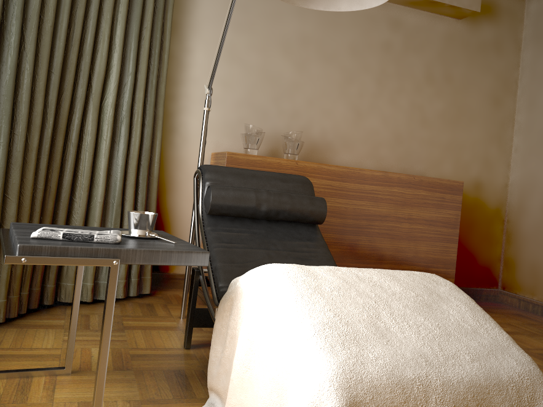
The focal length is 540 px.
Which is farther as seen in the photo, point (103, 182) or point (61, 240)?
point (103, 182)

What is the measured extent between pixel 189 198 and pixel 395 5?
2.08 m

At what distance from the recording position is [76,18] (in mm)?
2609

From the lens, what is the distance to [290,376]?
1252 millimetres

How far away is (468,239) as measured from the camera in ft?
14.0

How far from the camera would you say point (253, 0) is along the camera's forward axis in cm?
358

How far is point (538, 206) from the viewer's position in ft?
13.3

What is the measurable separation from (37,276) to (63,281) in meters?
0.19

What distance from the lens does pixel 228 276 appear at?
2.14 metres

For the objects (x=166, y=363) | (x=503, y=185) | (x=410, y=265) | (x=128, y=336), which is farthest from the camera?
(x=503, y=185)

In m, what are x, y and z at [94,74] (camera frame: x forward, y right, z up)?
(2.79, -0.92, 0.67)

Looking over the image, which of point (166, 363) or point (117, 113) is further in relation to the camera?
point (117, 113)

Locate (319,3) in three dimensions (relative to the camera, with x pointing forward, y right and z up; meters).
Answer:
(2.00, 0.18, 0.75)

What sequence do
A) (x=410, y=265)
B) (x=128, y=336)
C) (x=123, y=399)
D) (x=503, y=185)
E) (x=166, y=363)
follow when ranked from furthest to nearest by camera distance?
1. (x=503, y=185)
2. (x=410, y=265)
3. (x=128, y=336)
4. (x=166, y=363)
5. (x=123, y=399)

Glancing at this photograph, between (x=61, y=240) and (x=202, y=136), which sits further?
(x=202, y=136)

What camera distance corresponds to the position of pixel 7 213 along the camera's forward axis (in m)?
2.37

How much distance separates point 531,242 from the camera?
4.11 metres

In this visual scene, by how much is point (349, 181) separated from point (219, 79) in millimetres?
1084

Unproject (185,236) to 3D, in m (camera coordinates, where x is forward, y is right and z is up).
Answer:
(3.55, -0.56, -0.21)

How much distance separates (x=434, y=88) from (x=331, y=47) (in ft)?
2.97

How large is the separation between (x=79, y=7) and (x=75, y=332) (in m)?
1.57

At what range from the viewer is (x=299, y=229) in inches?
100

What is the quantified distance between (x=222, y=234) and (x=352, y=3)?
108cm
